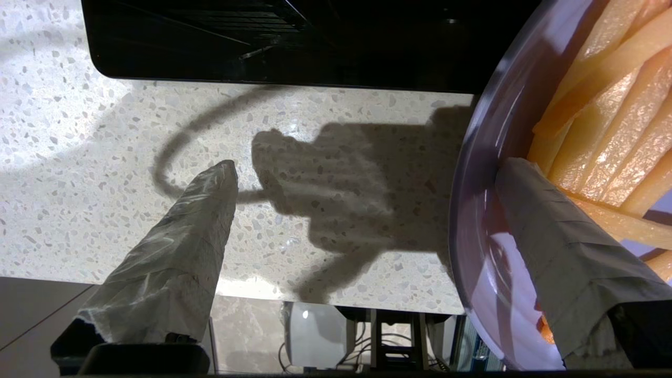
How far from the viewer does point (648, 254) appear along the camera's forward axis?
131 millimetres

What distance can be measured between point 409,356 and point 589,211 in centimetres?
72.9

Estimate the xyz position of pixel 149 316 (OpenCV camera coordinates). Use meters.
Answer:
(-0.037, 0.025, 0.068)

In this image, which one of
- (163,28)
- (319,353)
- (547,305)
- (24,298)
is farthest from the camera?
(319,353)

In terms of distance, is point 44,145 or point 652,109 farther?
point 44,145

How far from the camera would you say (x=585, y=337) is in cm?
7.4

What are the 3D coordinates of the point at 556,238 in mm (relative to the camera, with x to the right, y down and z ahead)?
(57, 11, 87)

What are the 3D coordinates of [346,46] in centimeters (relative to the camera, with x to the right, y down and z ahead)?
(0.4, -5.3, 12.3)

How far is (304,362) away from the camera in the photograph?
93.1 centimetres

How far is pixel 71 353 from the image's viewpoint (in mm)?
62

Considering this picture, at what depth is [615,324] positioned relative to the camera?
66 mm

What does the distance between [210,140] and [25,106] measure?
0.08m

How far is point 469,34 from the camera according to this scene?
0.12 meters

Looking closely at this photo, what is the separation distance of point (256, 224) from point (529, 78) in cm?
12.0

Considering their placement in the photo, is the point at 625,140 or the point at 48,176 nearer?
the point at 625,140

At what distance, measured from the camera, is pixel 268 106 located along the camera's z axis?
5.43 inches

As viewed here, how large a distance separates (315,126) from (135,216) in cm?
9.6

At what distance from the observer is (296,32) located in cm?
12.3

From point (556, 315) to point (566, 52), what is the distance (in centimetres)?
8.2

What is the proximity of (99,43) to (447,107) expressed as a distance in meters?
0.14

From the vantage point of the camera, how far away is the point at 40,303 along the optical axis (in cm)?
64.3

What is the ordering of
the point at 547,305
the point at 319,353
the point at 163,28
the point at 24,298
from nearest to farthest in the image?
the point at 547,305 < the point at 163,28 < the point at 24,298 < the point at 319,353

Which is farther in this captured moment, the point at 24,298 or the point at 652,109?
the point at 24,298
